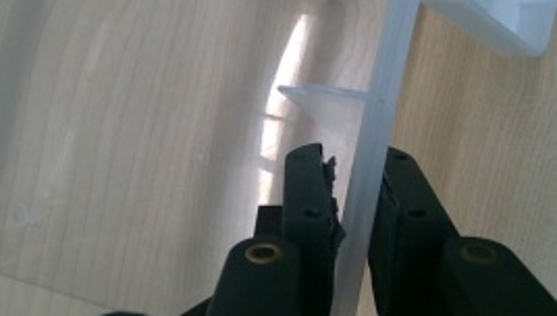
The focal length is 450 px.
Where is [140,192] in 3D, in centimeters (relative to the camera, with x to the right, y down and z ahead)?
(-5.9, 1.5, 19.7)

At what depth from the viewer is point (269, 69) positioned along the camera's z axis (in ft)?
0.612

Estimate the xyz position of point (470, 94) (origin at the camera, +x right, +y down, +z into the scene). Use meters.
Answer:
(0.074, -0.024, 0.169)

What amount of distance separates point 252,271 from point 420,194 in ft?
0.117

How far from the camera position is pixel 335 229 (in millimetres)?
85

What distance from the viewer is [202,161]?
0.191 metres

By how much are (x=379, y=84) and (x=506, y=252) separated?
3.6 cm

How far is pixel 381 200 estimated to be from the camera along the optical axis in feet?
0.291

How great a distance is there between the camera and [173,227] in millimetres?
193

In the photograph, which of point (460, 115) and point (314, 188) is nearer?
point (314, 188)

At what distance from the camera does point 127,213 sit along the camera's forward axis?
19.8 centimetres

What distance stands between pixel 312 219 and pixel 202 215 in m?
0.118

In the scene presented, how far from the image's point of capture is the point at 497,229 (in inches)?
6.45

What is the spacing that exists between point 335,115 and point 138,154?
8.7 centimetres

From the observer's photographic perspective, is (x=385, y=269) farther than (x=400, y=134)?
No

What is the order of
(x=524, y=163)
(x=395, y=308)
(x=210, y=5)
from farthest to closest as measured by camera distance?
(x=210, y=5) → (x=524, y=163) → (x=395, y=308)

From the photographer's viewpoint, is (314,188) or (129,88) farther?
(129,88)

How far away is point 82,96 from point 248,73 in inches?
3.07

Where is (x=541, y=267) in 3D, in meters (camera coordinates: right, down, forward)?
(0.096, 0.040, 0.160)

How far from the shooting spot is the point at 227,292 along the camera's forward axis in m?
0.066

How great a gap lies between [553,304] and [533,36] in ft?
0.197

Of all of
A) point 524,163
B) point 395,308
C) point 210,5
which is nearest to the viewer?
point 395,308

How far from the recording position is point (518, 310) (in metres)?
0.058
